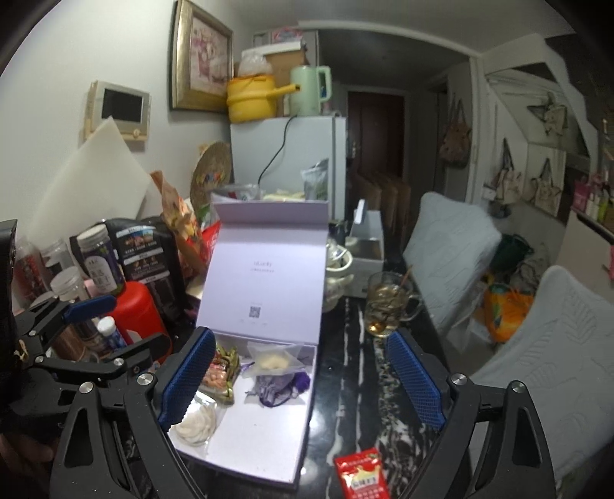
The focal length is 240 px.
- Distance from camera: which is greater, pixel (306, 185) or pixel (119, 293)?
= pixel (306, 185)
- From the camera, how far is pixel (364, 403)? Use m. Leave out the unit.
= 0.314
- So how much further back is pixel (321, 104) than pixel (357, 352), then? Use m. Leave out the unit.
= 0.454
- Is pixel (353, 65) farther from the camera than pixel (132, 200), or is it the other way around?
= pixel (353, 65)
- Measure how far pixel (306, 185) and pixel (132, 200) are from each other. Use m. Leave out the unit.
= 0.466
